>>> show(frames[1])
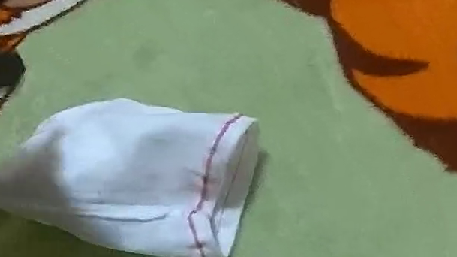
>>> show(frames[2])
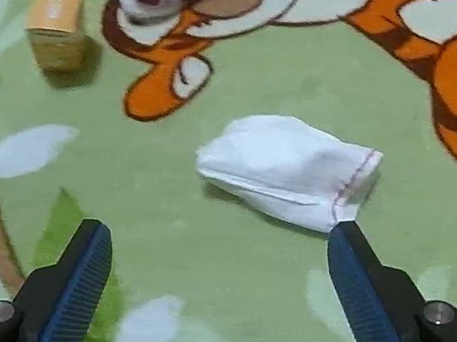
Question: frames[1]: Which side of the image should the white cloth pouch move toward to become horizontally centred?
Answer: right

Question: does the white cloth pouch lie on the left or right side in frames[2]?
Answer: right

